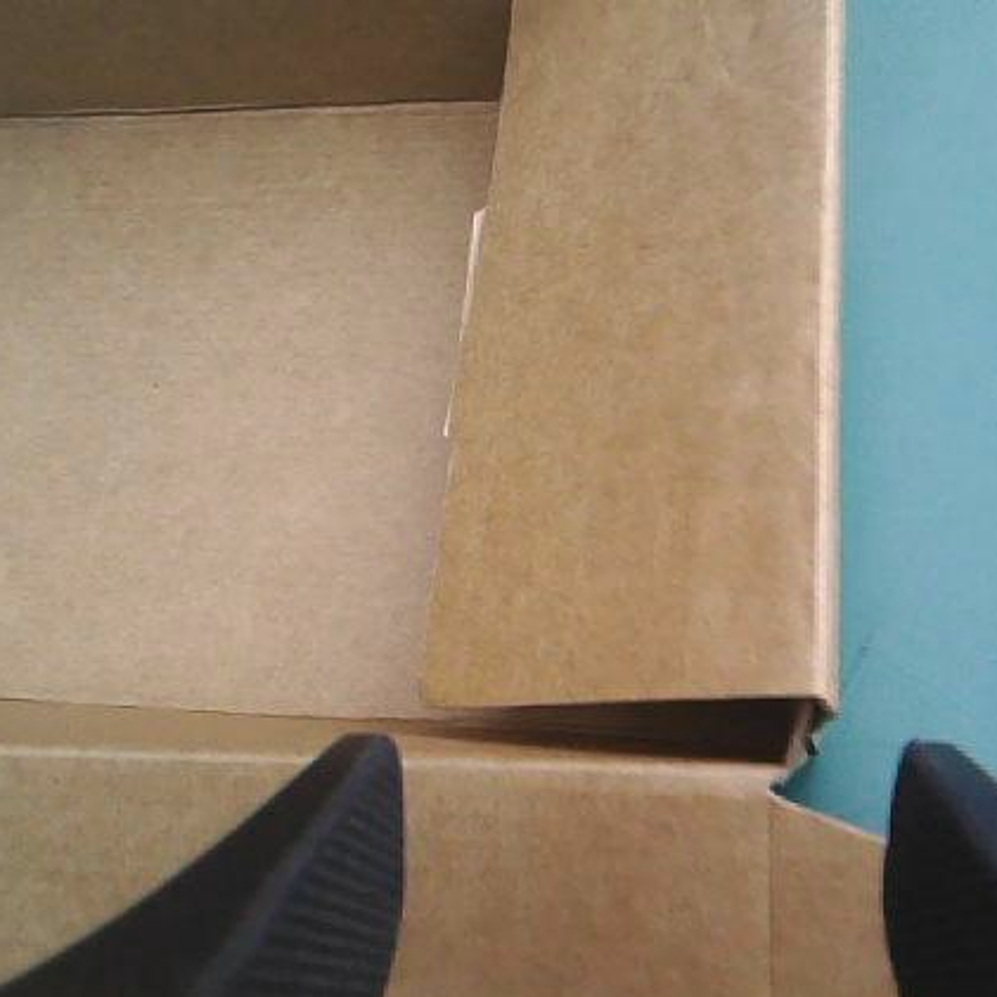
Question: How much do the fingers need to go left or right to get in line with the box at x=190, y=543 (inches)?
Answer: Approximately 4.7in to the left.

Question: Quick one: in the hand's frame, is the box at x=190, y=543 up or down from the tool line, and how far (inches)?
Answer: It's 1.8in down.

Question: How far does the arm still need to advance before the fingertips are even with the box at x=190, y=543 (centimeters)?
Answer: Roughly 18.7cm ahead of the tips.

